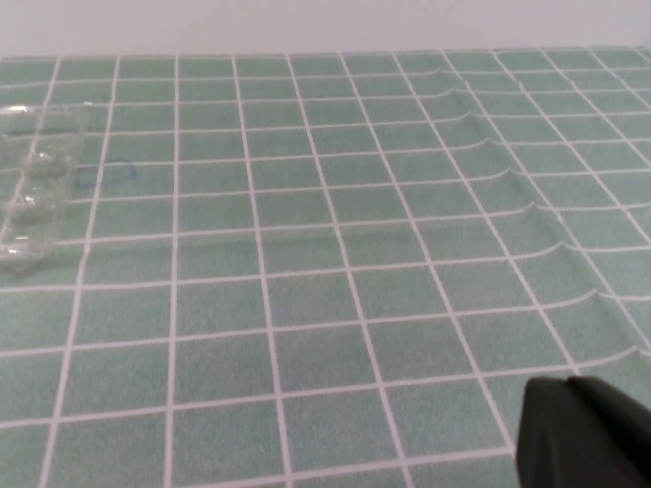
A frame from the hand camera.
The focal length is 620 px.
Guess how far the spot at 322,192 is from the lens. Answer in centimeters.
40 cm.
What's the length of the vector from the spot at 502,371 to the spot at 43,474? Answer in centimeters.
21 cm.
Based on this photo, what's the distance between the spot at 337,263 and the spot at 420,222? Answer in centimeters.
7 cm.
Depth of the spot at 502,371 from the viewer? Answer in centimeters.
31 cm.
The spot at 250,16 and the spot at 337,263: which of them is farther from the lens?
The spot at 250,16.
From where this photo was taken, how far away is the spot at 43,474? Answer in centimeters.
25 cm.
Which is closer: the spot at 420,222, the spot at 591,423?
The spot at 591,423.
